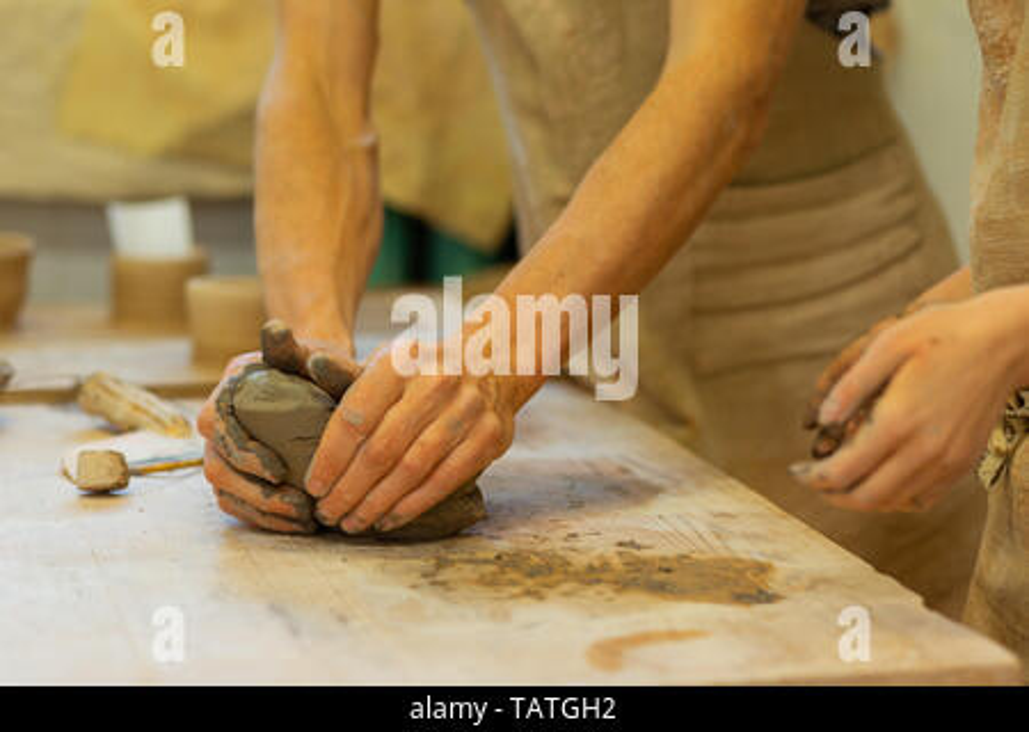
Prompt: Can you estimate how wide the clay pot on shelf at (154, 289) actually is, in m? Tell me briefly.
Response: Something like 0.10 m.

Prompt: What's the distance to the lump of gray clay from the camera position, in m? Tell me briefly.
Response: It's roughly 1.30 m from the lens.

